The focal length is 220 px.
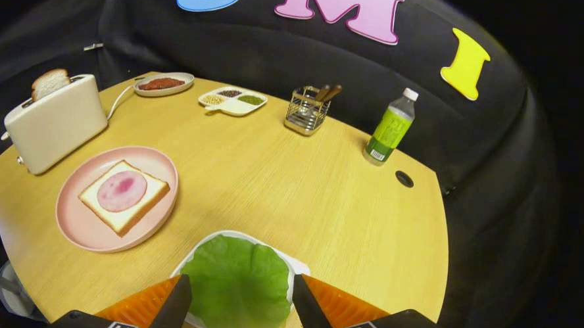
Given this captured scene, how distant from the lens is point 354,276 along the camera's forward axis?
245mm

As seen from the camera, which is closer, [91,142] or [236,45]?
[91,142]

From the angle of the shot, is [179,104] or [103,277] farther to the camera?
[179,104]

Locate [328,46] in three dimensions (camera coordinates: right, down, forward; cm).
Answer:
(12.6, -39.7, 53.6)

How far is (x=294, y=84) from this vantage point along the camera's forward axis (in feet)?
2.133

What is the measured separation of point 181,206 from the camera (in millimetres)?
271

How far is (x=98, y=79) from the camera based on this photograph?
696 millimetres

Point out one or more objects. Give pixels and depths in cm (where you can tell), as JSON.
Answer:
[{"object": "bread", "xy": [150, 197], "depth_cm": 23.9}, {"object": "pink plate", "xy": [84, 231], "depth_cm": 17.2}, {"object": "desk", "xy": [281, 180], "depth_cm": 36.1}, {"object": "leafy greens", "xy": [238, 289]}, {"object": "toaster", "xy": [57, 123]}]

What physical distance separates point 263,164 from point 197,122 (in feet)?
0.677

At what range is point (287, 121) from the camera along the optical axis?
1.615ft

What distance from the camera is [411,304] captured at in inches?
8.65

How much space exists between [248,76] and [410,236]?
68.8cm

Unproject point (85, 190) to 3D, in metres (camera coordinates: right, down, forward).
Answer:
(-0.294, 0.031, 0.203)

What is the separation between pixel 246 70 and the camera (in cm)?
65.9

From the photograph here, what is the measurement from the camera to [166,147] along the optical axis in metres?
0.362

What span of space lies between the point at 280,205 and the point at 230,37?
650mm

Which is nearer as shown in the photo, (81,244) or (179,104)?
(81,244)

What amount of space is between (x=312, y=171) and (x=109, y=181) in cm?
34.5
